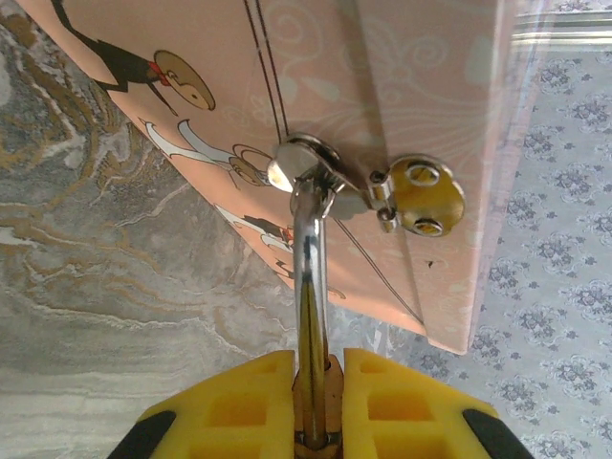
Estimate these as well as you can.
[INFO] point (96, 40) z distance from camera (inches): 2.7
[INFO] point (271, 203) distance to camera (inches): 4.0
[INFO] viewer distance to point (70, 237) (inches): 3.5
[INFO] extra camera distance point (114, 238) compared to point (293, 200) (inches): 1.1
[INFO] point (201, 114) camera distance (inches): 3.0
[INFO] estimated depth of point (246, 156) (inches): 3.3
